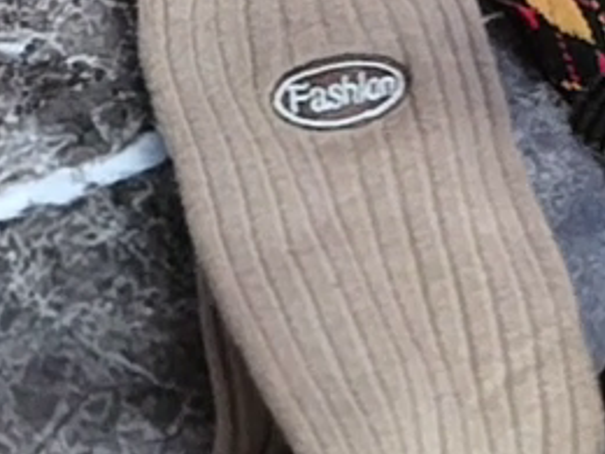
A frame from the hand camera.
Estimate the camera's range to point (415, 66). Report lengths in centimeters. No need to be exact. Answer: Close to 16 centimeters.
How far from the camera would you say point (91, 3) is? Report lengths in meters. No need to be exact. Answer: The depth is 0.14 meters.
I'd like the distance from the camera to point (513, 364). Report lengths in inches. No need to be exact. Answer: Point (513, 364) sits about 6 inches away.
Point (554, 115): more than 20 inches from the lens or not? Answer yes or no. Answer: No.
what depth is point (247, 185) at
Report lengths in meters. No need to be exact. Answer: That's 0.14 meters.
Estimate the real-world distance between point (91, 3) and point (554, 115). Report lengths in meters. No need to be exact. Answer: It comes to 0.14 meters.
